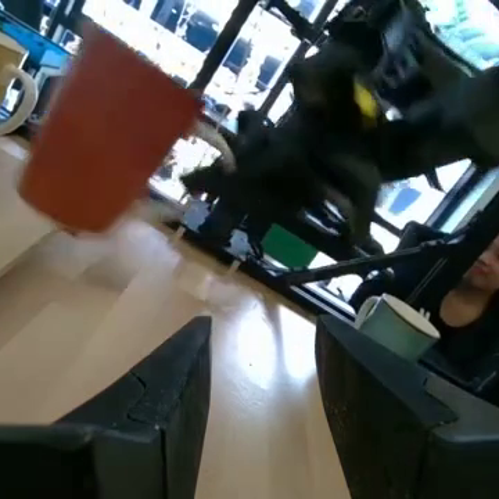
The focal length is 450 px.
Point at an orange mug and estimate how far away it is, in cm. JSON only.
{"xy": [122, 111], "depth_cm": 28.0}
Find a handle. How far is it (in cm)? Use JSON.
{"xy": [11, 71], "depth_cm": 41.7}
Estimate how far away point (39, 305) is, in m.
0.397
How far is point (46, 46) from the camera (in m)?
1.936
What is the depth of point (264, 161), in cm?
32.5
